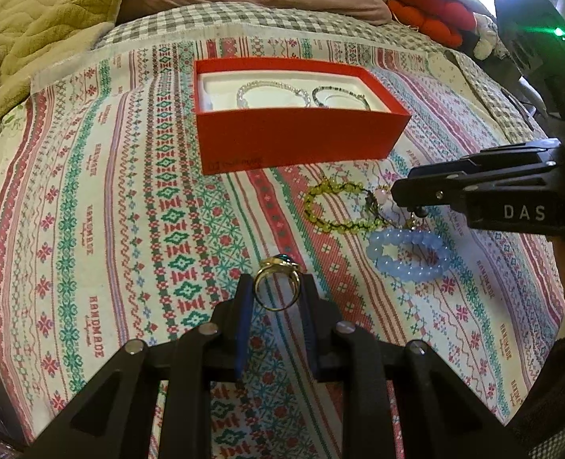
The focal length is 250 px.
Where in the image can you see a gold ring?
(270,267)

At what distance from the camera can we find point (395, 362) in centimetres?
6.4

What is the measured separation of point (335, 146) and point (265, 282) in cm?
12.1

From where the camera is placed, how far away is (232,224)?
6.26 inches

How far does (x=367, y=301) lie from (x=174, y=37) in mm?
400

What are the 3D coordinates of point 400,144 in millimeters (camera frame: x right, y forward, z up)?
(134, 242, 95)

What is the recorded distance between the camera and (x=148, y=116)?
198 mm

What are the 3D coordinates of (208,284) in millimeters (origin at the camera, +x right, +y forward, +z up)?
(-44, 138, -33)

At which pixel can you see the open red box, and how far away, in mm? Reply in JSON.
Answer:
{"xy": [296, 145], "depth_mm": 178}

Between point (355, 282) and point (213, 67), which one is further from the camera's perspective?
point (213, 67)

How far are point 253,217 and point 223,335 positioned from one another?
10.1 centimetres

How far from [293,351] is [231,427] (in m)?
0.058

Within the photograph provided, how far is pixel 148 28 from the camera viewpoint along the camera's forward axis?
0.251m

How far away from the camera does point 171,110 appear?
0.685 ft

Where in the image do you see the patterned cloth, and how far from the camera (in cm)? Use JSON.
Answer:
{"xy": [125, 208], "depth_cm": 14.9}

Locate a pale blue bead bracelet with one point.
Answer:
(409, 257)

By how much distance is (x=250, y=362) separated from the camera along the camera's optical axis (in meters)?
0.120

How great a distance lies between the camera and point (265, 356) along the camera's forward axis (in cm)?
12.4

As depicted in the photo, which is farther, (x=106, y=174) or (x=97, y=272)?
(x=106, y=174)

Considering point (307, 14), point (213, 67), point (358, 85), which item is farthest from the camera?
point (307, 14)

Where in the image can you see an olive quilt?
[26,30]

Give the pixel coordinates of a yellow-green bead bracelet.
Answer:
(336, 208)

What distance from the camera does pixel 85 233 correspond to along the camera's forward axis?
136 millimetres
